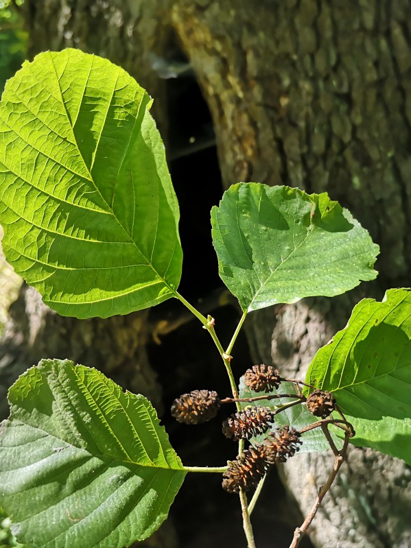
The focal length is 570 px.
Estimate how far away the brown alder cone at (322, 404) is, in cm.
45.1
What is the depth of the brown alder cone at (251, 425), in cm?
44.4
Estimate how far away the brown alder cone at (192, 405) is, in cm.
46.2
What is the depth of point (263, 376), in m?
0.475
